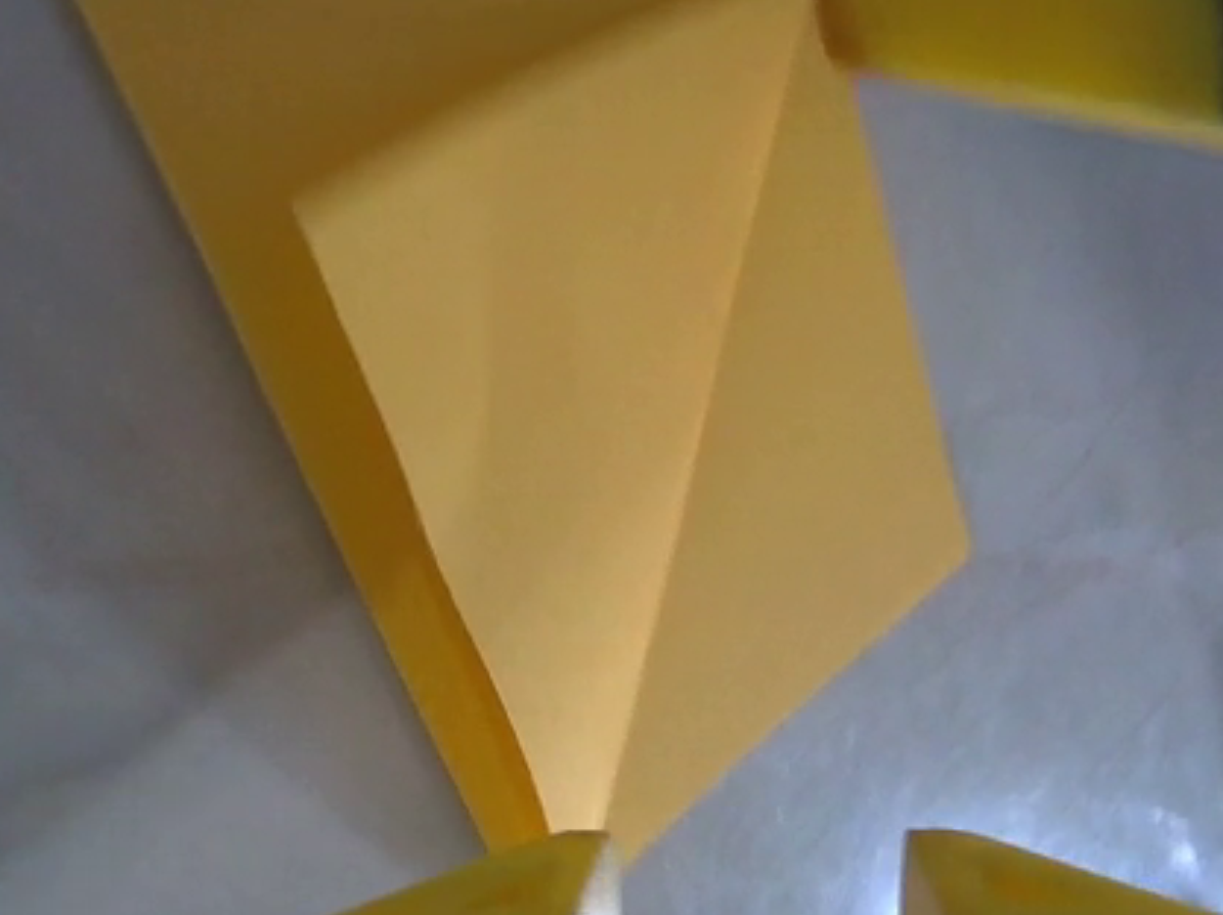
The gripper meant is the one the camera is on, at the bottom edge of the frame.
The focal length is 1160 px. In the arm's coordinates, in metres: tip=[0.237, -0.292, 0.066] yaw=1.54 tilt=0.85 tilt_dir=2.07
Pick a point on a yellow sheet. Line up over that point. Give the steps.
Yellow sheet: at (467, 7)
Where the gripper would land: (446, 758)
Gap right in the picture: about 0.004 m
Gap up in the picture: about 0.081 m
Picture right, in the arm's axes = (cos(yaw), sin(yaw)) = (cos(1.54), sin(1.54)) = (0.031, 1.000)
Picture up, in the arm's axes = (-sin(yaw), cos(yaw)) = (-1.000, 0.031)
Move = gap right * picture right + gap up * picture up = 0.004 * (0.031, 1.000) + 0.081 * (-1.000, 0.031) = (-0.081, 0.007) m
Goal = tip + move = (0.237, -0.292) + (-0.081, 0.007) = (0.156, -0.285) m
Distance to move = sqrt((-0.081)^2 + 0.007^2) = 0.081 m
Lined up before moving (within 0.02 m)? 0.081 >= 0.02, so no
